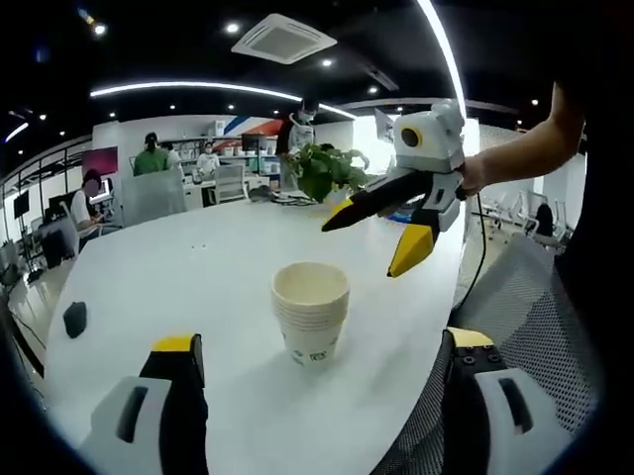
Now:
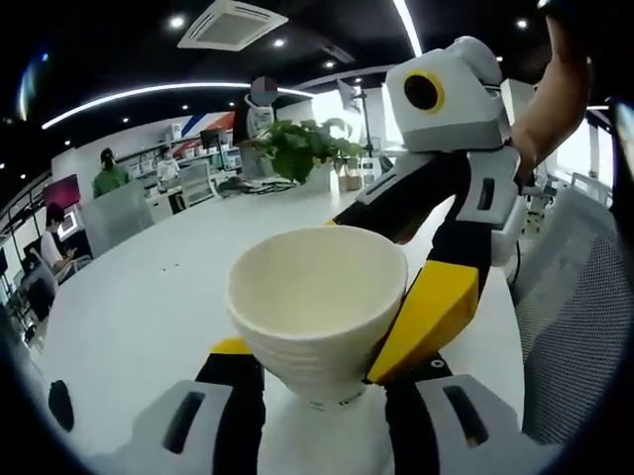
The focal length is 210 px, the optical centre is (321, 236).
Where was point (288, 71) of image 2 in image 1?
[334, 90]
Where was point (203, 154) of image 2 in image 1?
[241, 155]
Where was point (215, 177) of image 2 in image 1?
[249, 180]
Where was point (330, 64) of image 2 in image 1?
[374, 90]
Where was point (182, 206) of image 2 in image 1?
[213, 200]
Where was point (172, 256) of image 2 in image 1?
[201, 239]
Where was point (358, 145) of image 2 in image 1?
[372, 175]
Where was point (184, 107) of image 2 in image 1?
[230, 107]
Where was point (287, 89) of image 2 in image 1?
[332, 107]
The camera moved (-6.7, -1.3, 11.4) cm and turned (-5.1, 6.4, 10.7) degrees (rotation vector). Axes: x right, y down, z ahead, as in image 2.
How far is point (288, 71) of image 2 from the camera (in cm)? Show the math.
Same point in image 1: (334, 90)
Lens distortion: too large to triangulate
Estimated depth ~ 382.7 cm
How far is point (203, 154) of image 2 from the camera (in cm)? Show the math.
Same point in image 1: (241, 155)
Lens distortion: too large to triangulate
Estimated depth ~ 412.8 cm
